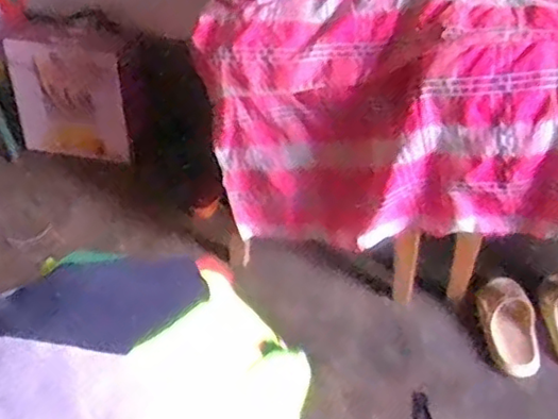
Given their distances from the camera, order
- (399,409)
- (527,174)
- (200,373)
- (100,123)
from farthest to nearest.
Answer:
(100,123)
(399,409)
(527,174)
(200,373)

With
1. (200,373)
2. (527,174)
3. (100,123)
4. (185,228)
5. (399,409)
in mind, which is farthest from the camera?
(100,123)

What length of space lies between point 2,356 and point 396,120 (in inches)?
28.29

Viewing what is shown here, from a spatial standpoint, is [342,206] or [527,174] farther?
[342,206]

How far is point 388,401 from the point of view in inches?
45.14

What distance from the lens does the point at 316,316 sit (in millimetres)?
1253

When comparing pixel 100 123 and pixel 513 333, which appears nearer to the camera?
pixel 513 333

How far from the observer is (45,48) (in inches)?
61.64

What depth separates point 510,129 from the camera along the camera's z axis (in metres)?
0.947

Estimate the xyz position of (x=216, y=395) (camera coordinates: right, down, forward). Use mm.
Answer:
(-54, 161, 615)

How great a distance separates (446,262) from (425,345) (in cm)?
16.2

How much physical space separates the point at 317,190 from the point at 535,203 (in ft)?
1.270

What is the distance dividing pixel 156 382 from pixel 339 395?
61.4 centimetres

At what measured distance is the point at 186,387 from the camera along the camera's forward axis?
0.596 m

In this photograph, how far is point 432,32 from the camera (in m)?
0.981

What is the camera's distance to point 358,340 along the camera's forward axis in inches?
48.43

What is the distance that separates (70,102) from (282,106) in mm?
700

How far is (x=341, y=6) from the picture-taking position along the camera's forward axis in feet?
3.468

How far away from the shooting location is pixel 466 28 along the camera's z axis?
951 mm

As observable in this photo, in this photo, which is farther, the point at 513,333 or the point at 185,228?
the point at 185,228

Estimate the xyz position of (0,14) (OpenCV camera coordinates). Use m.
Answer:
(-0.738, -0.522, 1.798)

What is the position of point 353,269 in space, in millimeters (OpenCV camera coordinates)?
(150, 117, 1360)

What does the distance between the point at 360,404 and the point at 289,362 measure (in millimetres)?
500
